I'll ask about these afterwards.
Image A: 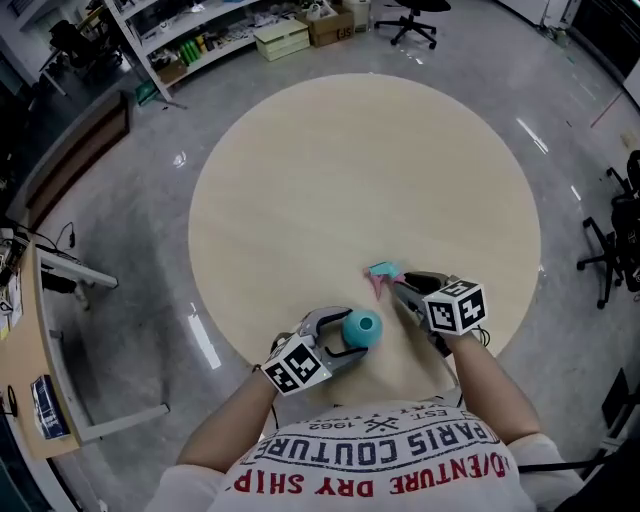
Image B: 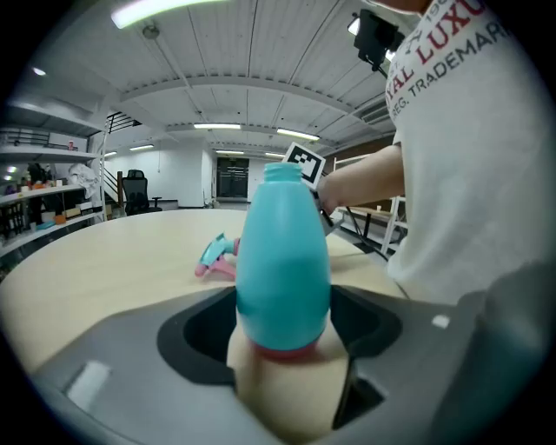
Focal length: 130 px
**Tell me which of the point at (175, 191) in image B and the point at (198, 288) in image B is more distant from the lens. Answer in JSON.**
{"result": "point at (175, 191) in image B"}

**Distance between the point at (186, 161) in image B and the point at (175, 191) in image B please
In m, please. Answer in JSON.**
{"result_m": 1.29}

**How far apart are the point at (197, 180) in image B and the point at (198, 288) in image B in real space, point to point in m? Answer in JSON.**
{"result_m": 5.75}

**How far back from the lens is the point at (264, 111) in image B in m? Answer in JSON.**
{"result_m": 2.68}

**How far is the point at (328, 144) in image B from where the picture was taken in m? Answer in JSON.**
{"result_m": 4.11}

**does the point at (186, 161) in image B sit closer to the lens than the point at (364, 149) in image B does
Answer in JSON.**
{"result": false}

